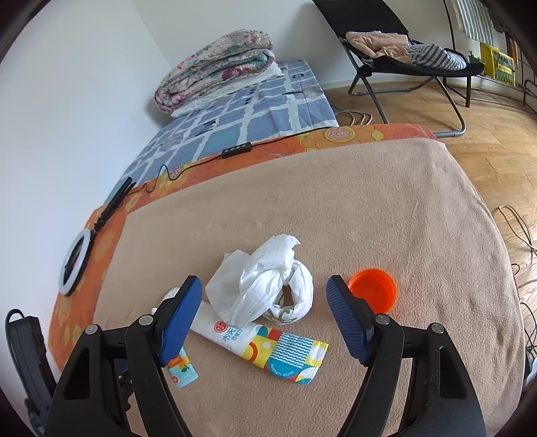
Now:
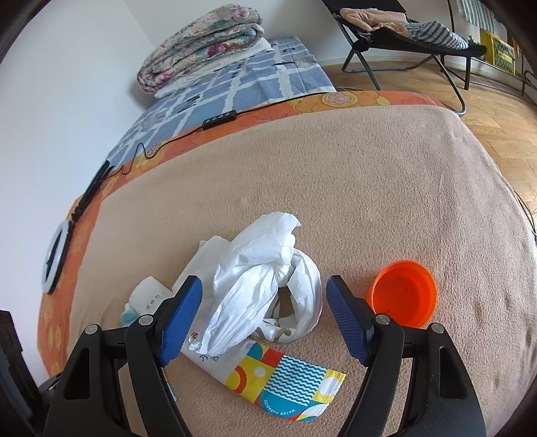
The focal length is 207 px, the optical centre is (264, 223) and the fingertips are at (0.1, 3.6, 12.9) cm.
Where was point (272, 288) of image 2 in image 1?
[279, 285]
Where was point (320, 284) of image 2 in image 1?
[311, 284]
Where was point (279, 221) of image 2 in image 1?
[284, 241]
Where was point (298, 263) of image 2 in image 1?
[296, 269]
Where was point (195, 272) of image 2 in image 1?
[222, 276]
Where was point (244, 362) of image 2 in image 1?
[255, 339]
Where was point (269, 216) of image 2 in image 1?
[277, 237]
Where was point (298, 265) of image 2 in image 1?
[296, 270]
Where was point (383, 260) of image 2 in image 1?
[360, 269]
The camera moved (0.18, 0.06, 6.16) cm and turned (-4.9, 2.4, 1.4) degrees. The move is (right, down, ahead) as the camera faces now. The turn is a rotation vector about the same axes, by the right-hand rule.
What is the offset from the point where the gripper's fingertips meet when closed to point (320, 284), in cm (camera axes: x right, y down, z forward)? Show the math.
In image 1: (311, 284)
Lens distortion: small
Corrected for the turn = (311, 284) rotated by (4.9, -2.4, -1.4) degrees = (302, 264)
Parallax in y = 264 - 284 = -20 px
Pixels from centre = 264 - 223 = 41 px
Depth = (focal length × move down - pixels from centre × move ahead) / parallax = (207 × 0.06 - 41 × 6.16) / (-20) = (12.42 - 252.56) / (-20) = -240.14 / (-20) = 12.0 cm
Right of the camera ≈ 3.4 cm
Down from the camera ≈ 3.8 cm
From the fingertips = (right, down, depth) - fingertips = (3.4, 3.8, 12.0) - (0.1, 3.6, 12.9) = (3.3, 0.2, -0.9) cm
Between the fingers? maybe
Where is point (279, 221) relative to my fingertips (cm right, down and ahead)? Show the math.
In image 1: (284, 241)
Lens distortion: small
Corrected for the turn = (284, 241) rotated by (4.9, -2.4, -1.4) degrees = (275, 223)
Parallax in x = 275 - 279 = -4 px, too small to triangulate
Estimated depth ≈ 12.1 cm
Right of the camera = (x - centre x) × depth / focal length = (279 - 264) × 12.1 / 207 = 0.9 cm
Down from the camera = (y - centre y) × depth / focal length = (221 - 223) × 12.1 / 207 = -0.1 cm
From the fingertips = (right, down, depth) - fingertips = (0.9, -0.1, 12.1) - (0.1, 3.6, 12.9) = (0.8, -3.7, -0.8) cm
Between the fingers? no
